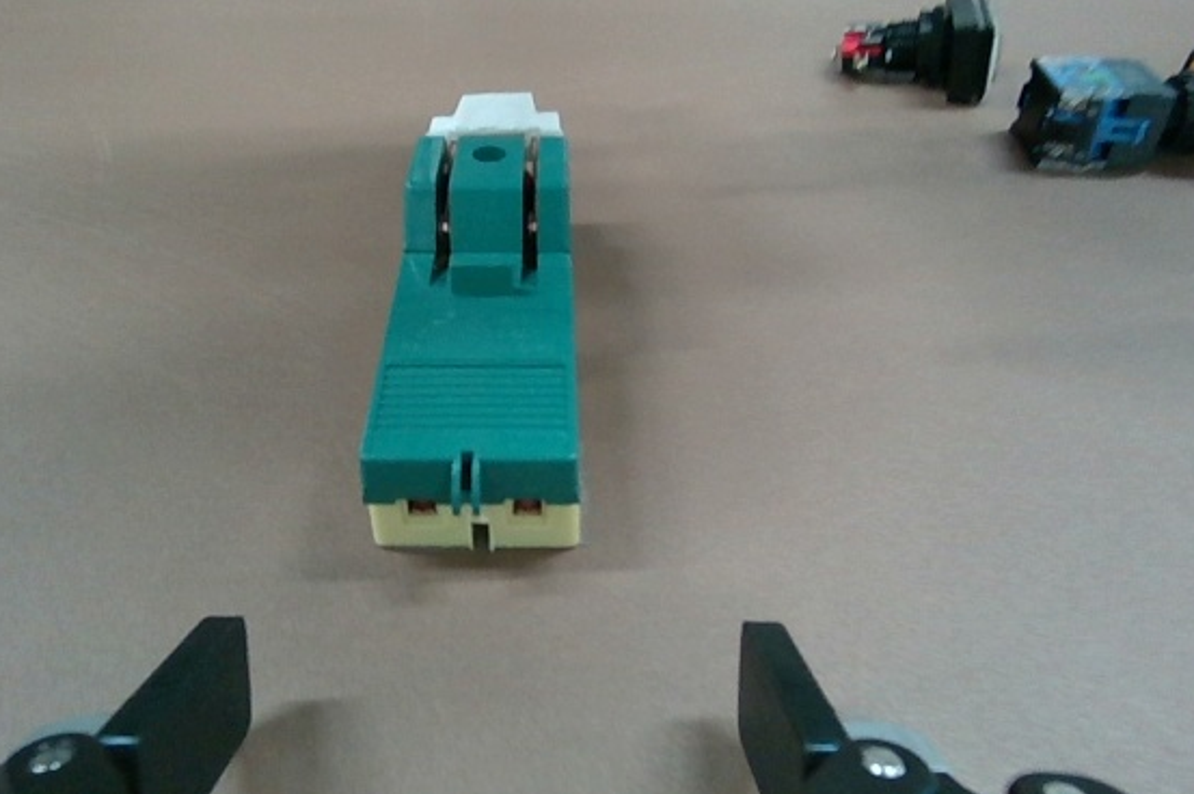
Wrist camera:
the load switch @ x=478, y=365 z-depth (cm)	18
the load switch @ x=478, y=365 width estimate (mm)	42
